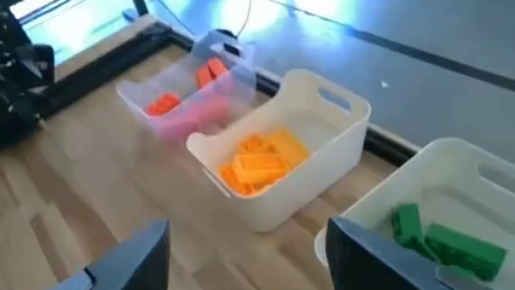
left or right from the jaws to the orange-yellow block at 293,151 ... right
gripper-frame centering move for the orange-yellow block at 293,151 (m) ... 0.090 right, then 0.107 down
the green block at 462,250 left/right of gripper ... right
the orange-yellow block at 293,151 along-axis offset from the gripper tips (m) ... 0.392
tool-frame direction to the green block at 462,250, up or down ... down
